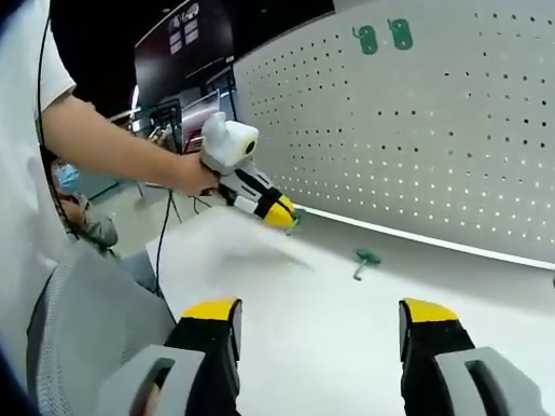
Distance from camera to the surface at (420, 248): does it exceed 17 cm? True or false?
true
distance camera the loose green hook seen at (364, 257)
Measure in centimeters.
32.3 cm
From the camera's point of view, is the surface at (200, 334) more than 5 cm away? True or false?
true
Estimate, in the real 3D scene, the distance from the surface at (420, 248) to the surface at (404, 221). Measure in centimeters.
5.3 cm
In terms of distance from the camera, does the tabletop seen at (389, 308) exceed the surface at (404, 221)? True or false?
false
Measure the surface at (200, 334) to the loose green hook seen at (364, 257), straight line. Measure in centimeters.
29.9 cm
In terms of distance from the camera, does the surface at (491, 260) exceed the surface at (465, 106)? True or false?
true
